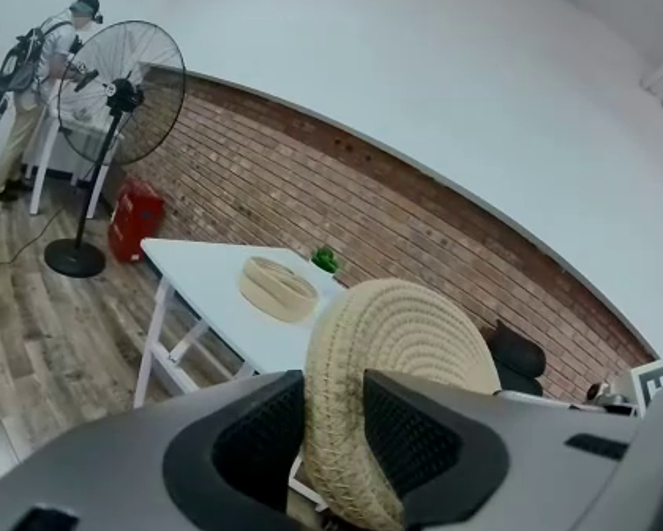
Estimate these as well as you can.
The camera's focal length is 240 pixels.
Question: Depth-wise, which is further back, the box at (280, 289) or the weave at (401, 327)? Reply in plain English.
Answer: Comparing the weave at (401, 327) and the box at (280, 289), the more distant object is the box.

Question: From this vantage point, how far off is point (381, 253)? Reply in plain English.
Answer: Point (381, 253) appears at a camera distance of 44.9 inches.

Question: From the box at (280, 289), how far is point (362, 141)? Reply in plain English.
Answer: The vector from the box at (280, 289) to point (362, 141) has a length of 37.4 inches.

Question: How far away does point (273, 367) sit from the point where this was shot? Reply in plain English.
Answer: The camera's distance to point (273, 367) comes out to 16.3 inches.

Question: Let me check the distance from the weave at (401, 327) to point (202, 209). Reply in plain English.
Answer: Measured point to point, the weave at (401, 327) and point (202, 209) are 62.7 inches apart.

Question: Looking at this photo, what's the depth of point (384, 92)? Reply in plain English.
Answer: The depth of point (384, 92) is 37.7 inches.

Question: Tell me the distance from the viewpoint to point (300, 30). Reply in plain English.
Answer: Along the camera's viewing axis, point (300, 30) is 41.1 inches out.

